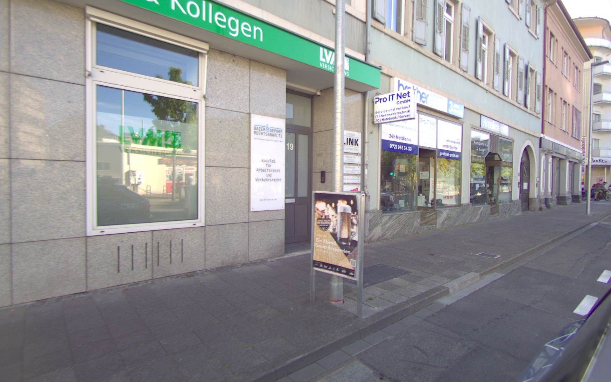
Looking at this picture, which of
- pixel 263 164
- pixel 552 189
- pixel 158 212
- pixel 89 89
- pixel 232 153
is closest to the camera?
pixel 89 89

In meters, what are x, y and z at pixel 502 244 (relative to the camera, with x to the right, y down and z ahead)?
(4.55, 1.24, 7.17)

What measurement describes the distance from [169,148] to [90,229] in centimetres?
138

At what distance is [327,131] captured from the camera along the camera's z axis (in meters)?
6.81

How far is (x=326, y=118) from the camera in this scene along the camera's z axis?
6817mm

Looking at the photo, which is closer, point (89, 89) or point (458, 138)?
point (89, 89)

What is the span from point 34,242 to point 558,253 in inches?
354

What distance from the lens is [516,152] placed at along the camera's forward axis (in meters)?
14.2

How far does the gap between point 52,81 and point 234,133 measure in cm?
229

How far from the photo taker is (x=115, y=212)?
3.98 m

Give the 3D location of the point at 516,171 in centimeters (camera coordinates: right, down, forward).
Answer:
(966, -71, 1418)

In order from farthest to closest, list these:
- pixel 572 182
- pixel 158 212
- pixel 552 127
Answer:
pixel 572 182 > pixel 552 127 > pixel 158 212

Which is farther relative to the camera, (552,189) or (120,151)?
(552,189)

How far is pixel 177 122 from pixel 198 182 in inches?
34.6

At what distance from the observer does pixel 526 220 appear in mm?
11542

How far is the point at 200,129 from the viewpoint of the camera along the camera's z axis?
469 centimetres

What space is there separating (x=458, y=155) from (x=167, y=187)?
30.3 ft

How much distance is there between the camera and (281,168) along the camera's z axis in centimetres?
563

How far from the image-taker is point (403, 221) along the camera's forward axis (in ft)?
26.8

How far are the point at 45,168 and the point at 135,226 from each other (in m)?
1.15

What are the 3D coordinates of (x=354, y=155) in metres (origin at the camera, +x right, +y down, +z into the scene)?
(1.15, -0.66, 6.88)

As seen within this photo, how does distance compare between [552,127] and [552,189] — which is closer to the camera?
[552,127]

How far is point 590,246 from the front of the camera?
7.59 m
